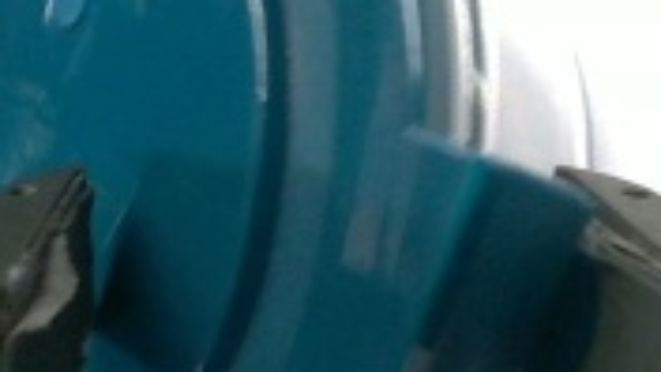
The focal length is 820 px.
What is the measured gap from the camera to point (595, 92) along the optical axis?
0.505ft

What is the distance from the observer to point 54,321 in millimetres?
73

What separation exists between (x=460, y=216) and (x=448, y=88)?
1.3 centimetres

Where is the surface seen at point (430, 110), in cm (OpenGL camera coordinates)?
(0.9, 0.7, -7.4)

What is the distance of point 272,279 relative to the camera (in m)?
0.083

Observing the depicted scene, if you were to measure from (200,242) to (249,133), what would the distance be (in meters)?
0.013

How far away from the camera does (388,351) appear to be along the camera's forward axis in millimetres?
72

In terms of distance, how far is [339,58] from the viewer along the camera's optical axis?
80 millimetres

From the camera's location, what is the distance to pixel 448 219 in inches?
2.70

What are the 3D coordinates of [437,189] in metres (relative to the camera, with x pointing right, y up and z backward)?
(0.009, 0.000, -0.070)

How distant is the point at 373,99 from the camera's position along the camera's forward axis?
0.076 meters

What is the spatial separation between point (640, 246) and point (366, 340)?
2.9 centimetres

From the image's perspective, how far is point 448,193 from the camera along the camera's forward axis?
0.069 metres

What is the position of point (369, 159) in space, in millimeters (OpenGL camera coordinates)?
(3, 2, -76)

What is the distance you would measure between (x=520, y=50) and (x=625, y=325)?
0.087m

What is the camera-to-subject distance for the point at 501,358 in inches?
3.04
